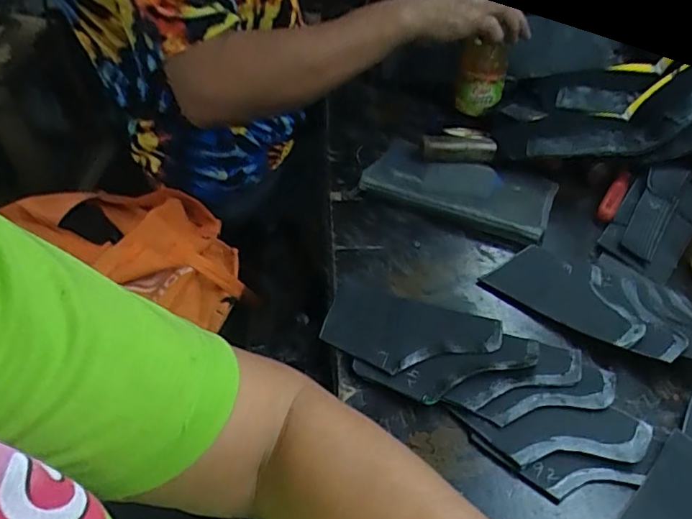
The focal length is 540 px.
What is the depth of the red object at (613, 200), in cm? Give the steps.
Edge pixels: (627, 171), (600, 222)
Physical size ≈ 6.5 cm
Size in the image = √((627 − 600)² + (222 − 171)²) = 58 px
Depth = focal length × physical size / size in the image = 540 × 6.5 / 58 = 60.5 cm
